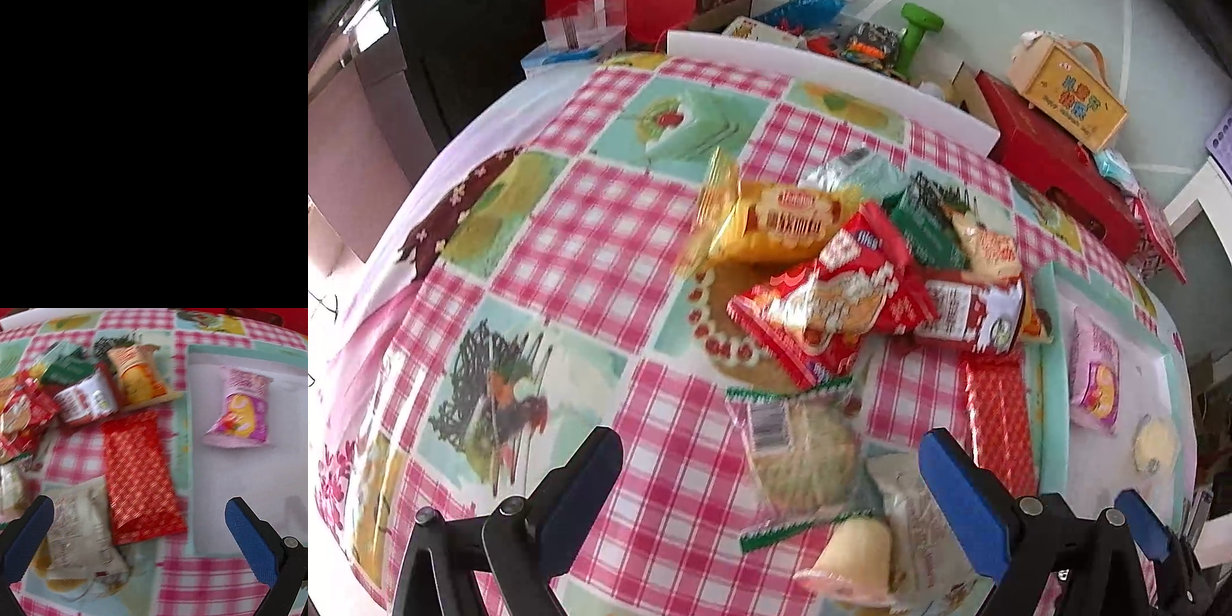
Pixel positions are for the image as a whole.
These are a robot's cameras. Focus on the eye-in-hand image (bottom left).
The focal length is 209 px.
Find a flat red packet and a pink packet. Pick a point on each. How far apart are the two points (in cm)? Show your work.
Flat red packet: pixel (139, 468), depth: about 18.1 cm
Pink packet: pixel (241, 409), depth: about 16.9 cm
Difference in the image plane: about 10.4 cm
Depth difference = 18.1 - 16.9 = 1.2 cm
Distance = sqrt(difference in the image plane^2 + depth difference^2) = sqrt(10.4^2 + 1.2^2) = 10.5 cm
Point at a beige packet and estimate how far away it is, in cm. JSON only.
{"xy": [79, 532], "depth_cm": 14.8}
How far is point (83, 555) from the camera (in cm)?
14.2
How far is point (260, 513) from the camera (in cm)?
15.4
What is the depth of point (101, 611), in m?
0.126
